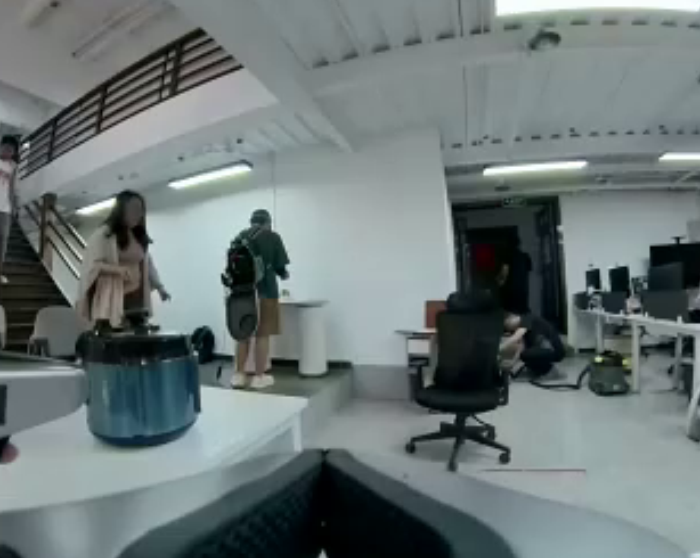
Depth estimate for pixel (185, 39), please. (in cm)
311.5 cm
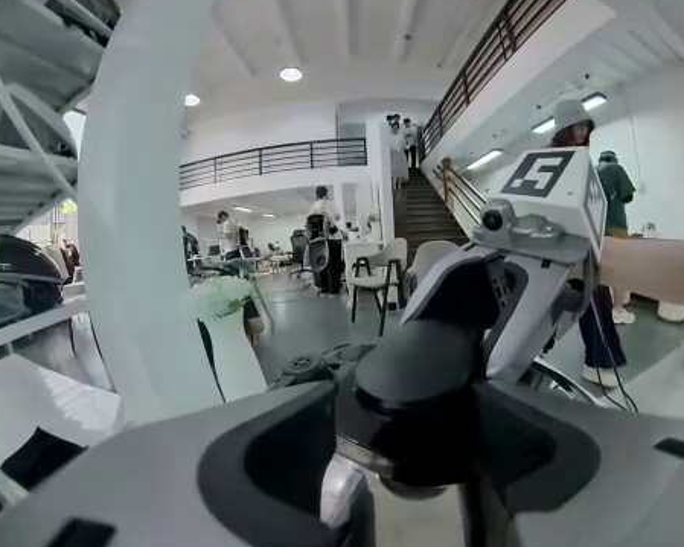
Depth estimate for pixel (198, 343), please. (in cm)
75.3 cm
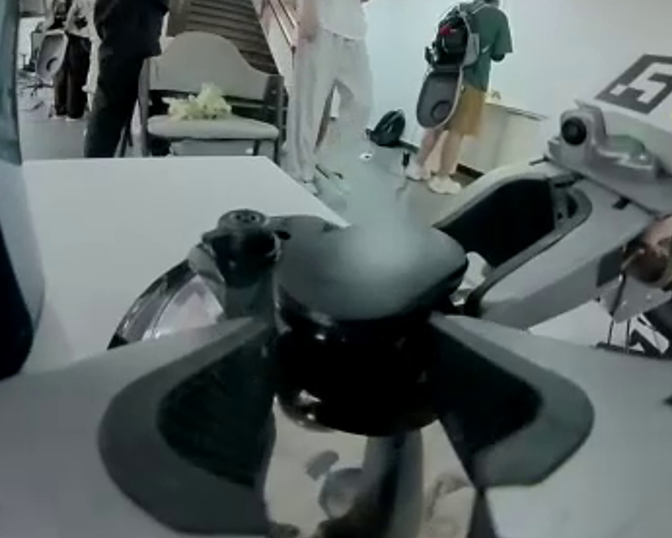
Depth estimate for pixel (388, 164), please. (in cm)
260.2 cm
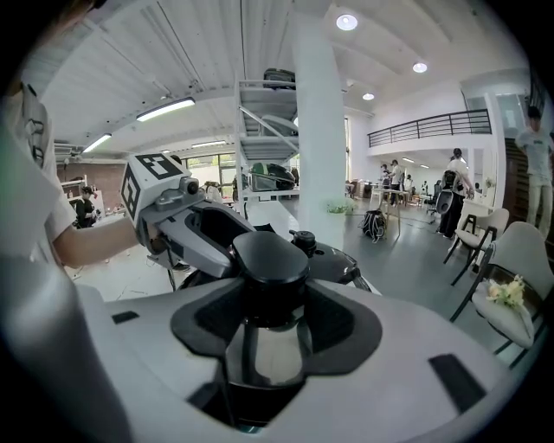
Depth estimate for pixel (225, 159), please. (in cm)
480.9 cm
